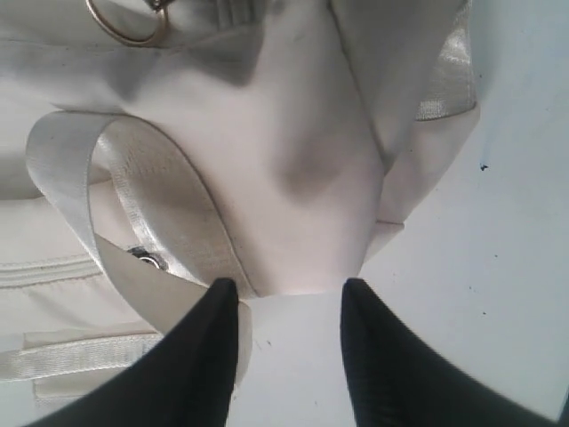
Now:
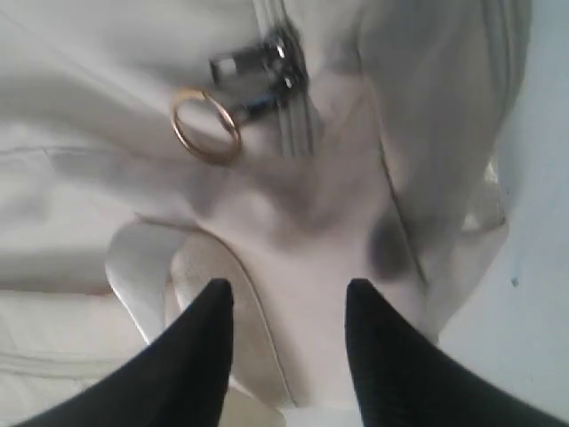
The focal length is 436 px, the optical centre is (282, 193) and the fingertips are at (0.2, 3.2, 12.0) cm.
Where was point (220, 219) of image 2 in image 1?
[148, 102]
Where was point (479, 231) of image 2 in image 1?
[448, 116]
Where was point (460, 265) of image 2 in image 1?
[427, 152]
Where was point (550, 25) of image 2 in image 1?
out of view
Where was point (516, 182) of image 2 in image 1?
[491, 66]
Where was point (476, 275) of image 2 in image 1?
[444, 162]
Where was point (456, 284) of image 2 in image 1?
[423, 172]
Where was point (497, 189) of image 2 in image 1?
[468, 71]
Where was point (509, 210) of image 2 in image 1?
[482, 94]
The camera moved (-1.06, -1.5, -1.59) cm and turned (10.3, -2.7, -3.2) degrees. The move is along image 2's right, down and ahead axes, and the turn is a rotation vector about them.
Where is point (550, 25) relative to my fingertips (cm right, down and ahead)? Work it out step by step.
In image 1: out of view, so can't triangulate
Depth ≈ 25.7 cm
Right of the camera ≈ 15.6 cm
Down from the camera ≈ -9.8 cm
From the fingertips = (right, down, depth) − fingertips = (15.6, -9.8, 25.7) − (0.2, 3.2, 12.0) = (15.4, -13.0, 13.7) cm
If I closed now, would that point be between the fingertips? no
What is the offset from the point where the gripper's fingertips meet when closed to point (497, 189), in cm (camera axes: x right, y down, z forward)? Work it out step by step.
In image 1: (468, 71)
Lens distortion: small
Without the rotation = (468, 71) rotated by (-10.3, 2.7, 3.2) degrees = (491, 161)
Shift in y = 161 − 189 = -28 px
Pixels from centre = 161 − 193 = -32 px
Depth = (focal length × move down − pixels from centre × move ahead) / shift = (436 × (-1.5) − (-32) × (-1.59)) / (-28) = (-654 − 50.88) / (-28) = -704.88 / (-28) = 25.2 cm
Right of the camera ≈ 12.2 cm
Down from the camera ≈ -0.3 cm
From the fingertips = (right, down, depth) − fingertips = (12.2, -0.3, 25.2) − (0.2, 3.2, 12.0) = (12.0, -3.5, 13.2) cm
If I closed now, would that point be between the fingertips? no
